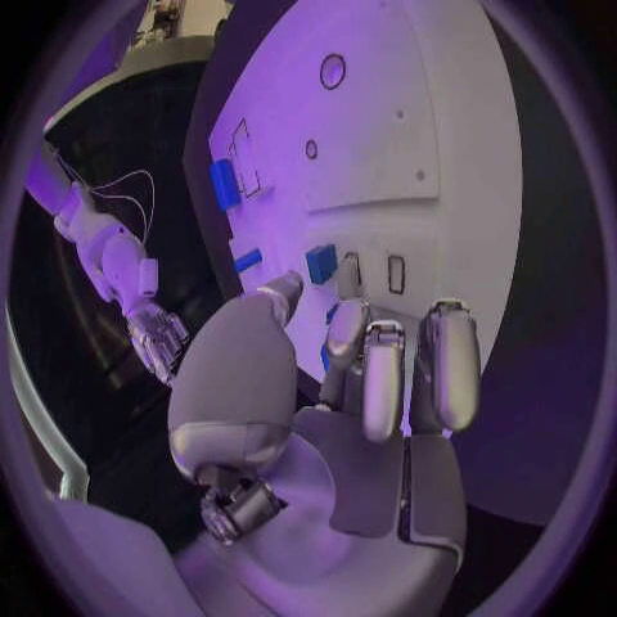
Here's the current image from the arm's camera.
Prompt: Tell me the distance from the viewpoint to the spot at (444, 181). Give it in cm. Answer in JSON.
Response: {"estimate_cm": 7.0}

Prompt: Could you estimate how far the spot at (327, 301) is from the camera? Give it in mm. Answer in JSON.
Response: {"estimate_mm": 185}

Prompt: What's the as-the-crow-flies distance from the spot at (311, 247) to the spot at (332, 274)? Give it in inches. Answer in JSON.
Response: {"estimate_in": 1.4}

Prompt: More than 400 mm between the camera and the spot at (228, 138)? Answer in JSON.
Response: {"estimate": false}

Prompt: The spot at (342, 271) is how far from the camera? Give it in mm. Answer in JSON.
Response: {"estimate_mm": 123}

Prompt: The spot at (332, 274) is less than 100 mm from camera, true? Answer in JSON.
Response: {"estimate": false}

